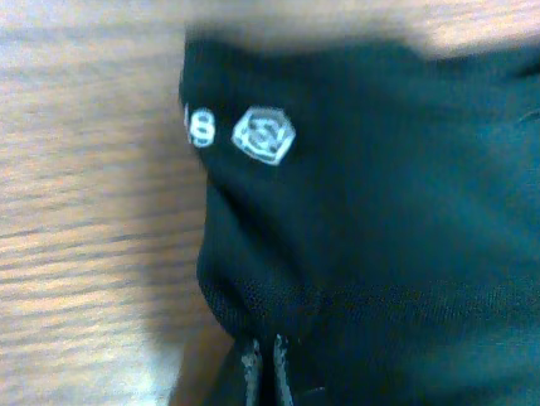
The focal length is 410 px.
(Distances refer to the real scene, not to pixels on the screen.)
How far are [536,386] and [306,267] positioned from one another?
88mm

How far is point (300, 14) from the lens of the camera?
150 millimetres

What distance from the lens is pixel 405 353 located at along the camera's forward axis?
0.136 meters

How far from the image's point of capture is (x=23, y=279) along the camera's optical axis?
140mm

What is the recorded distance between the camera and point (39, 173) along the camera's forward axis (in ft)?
0.469

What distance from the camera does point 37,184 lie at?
143 mm

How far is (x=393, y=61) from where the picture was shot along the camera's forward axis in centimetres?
14.7

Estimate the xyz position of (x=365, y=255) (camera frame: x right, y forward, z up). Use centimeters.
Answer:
(3.3, 14.0, -1.8)

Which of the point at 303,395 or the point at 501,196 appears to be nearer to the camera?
the point at 303,395

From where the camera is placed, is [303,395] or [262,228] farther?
[262,228]

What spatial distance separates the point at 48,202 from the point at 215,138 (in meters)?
0.063

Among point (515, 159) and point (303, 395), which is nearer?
point (303, 395)

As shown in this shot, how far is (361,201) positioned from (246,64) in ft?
0.208

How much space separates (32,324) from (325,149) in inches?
4.65

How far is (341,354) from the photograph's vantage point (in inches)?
5.39

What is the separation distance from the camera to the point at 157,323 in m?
0.139

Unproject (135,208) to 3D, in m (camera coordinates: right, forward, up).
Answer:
(-0.047, 0.143, -0.002)

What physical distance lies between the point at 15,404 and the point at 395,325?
13.2 centimetres

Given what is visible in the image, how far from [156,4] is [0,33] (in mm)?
58

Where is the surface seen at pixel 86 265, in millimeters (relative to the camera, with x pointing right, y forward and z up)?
(-64, 140, -22)

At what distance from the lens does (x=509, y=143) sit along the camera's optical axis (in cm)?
14.5
